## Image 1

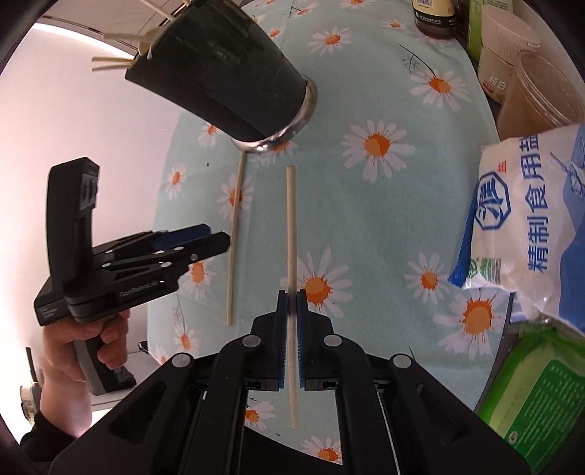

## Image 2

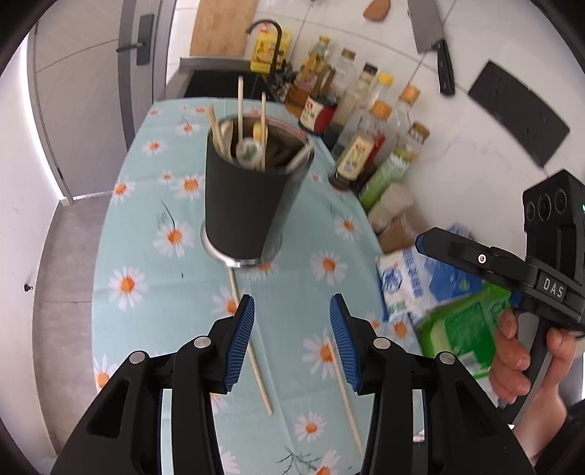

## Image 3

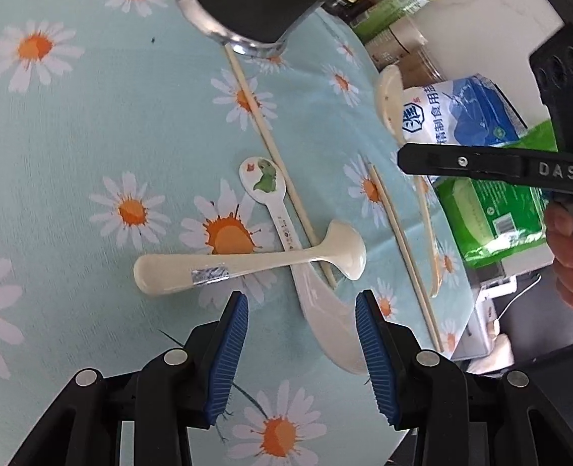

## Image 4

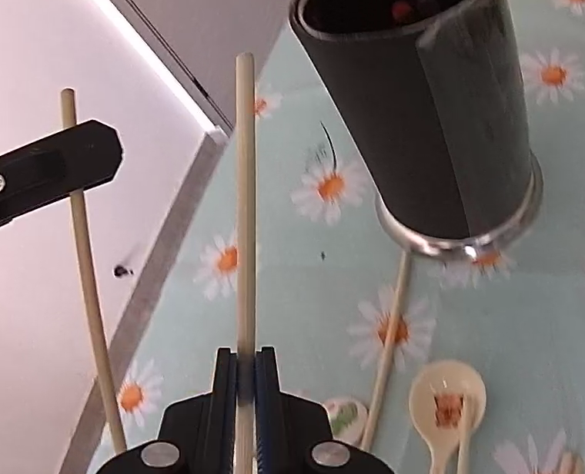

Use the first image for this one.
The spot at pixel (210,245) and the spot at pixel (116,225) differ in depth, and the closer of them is the spot at pixel (210,245).
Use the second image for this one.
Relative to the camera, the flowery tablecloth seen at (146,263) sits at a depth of 25.9 cm.
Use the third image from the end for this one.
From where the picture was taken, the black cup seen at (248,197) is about 20.0 cm away.
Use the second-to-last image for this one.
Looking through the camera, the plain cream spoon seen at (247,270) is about 14.9 cm away.
